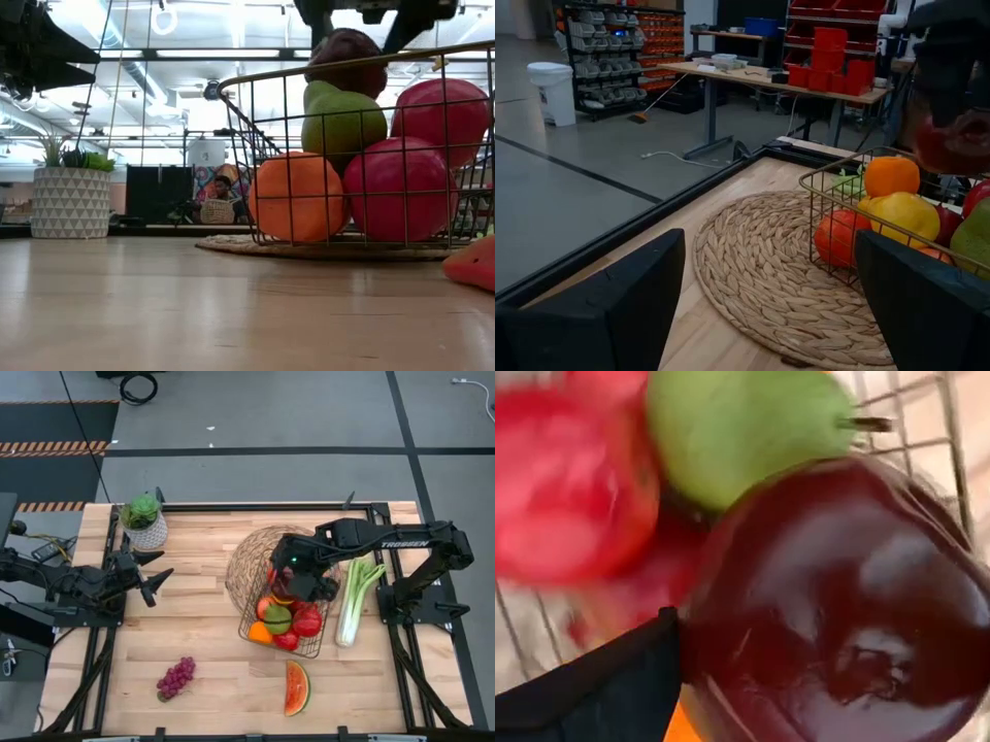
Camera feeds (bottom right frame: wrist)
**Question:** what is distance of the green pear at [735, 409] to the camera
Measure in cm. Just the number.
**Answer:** 16.1

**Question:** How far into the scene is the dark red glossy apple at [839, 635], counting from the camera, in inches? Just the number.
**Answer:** 3.1

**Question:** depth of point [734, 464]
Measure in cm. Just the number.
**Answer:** 16.9

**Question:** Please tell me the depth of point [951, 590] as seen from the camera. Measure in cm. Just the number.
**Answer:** 7.9

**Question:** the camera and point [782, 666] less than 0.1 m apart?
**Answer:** Yes

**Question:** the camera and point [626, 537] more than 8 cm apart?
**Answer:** Yes

